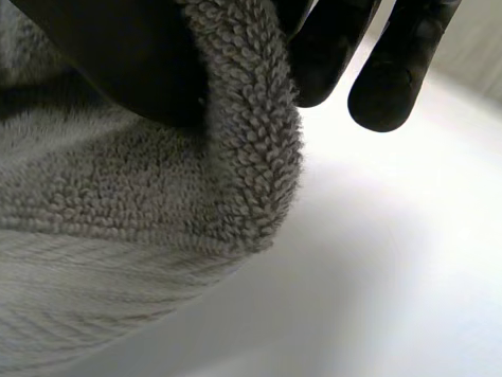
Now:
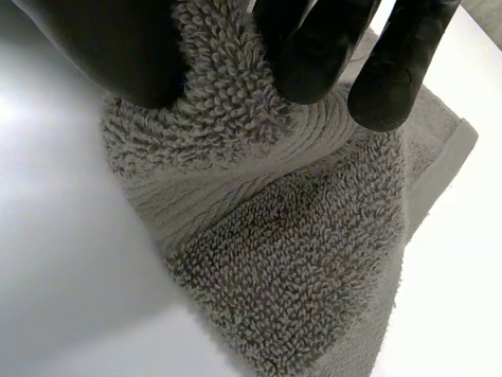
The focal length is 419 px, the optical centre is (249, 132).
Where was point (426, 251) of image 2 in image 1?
out of view
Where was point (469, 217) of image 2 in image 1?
out of view
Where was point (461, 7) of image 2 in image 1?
[470, 100]
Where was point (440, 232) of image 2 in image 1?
out of view
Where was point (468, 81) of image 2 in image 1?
out of view
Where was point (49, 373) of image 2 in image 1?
out of view
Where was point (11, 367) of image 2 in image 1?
out of view
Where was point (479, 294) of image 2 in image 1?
out of view
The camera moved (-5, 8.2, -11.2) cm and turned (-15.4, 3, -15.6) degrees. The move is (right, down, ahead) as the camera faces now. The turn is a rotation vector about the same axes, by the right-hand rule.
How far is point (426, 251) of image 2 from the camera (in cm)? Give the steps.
Match in image 1: out of view, so can't triangulate
Depth by eye: about 31.0 cm
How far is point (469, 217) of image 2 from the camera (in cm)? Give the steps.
Match in image 1: out of view, so can't triangulate
Depth by eye: about 35.2 cm
